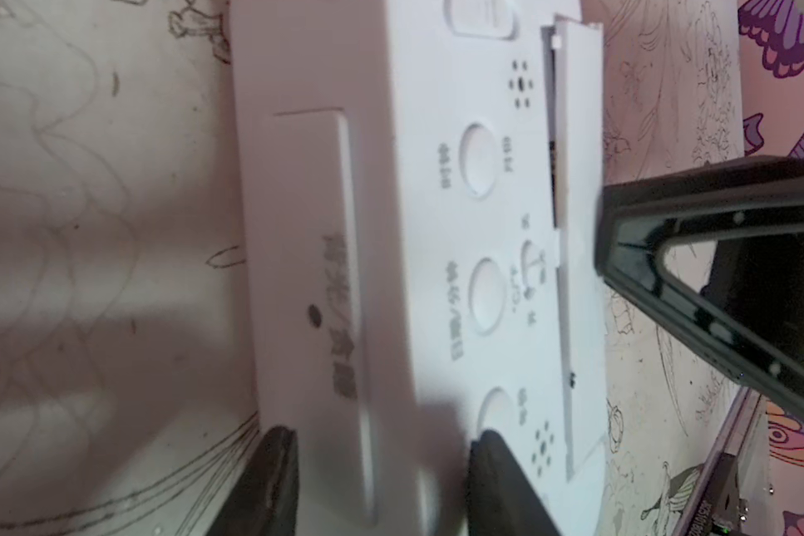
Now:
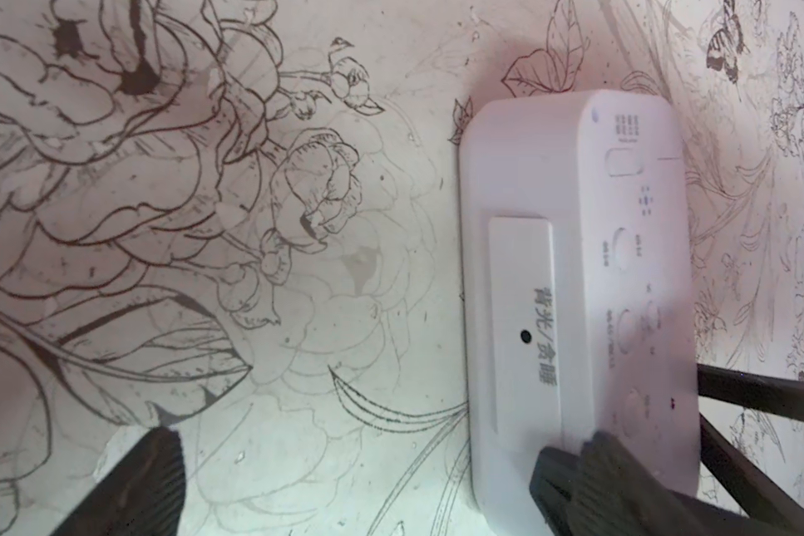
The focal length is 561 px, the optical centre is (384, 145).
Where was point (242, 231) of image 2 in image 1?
out of view
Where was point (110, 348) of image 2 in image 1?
out of view
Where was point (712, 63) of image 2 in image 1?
out of view
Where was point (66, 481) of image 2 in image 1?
out of view
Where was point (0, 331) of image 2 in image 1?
out of view
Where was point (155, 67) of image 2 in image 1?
out of view
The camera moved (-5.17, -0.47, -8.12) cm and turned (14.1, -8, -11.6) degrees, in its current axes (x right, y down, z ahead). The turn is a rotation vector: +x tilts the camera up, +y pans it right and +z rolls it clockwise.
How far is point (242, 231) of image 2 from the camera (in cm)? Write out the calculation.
Same point in image 1: out of view, so can't triangulate
Depth ~ 13.8 cm
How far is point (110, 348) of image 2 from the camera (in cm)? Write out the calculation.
Same point in image 1: out of view, so can't triangulate
Depth ~ 11.7 cm
